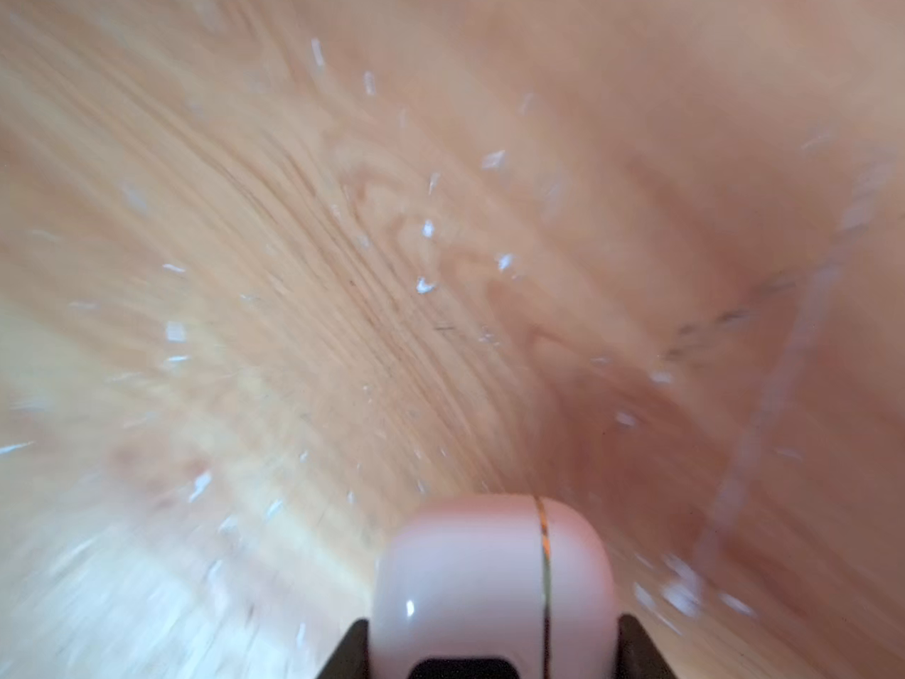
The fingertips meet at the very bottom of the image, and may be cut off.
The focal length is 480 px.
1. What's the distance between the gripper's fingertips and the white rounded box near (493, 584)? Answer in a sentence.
From the end effector fingertips to the white rounded box near (493, 584) it is 0.025 m.
